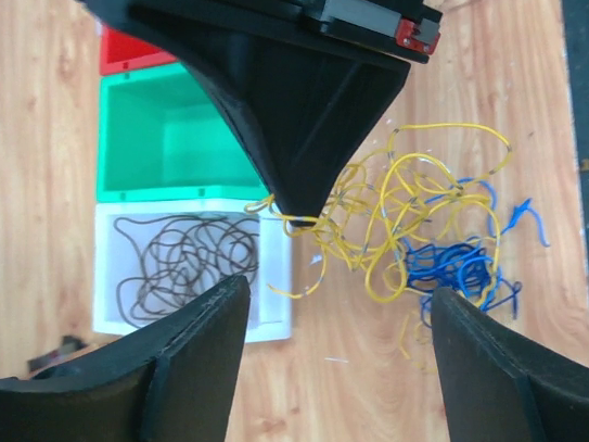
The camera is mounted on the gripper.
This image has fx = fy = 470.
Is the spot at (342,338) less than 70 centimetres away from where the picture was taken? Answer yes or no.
yes

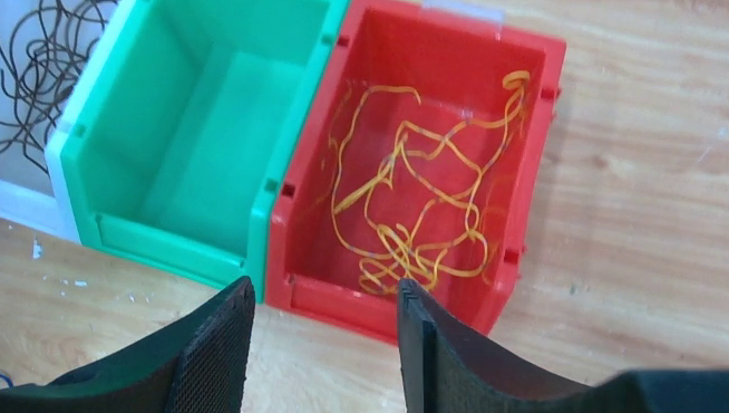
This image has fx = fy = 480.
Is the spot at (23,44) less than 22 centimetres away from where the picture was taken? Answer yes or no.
no

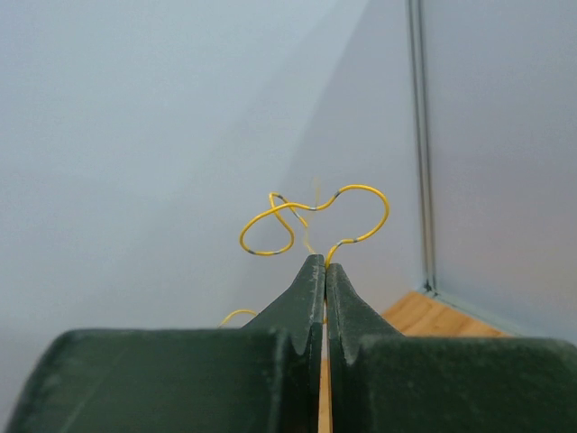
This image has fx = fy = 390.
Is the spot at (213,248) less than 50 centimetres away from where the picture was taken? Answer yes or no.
no

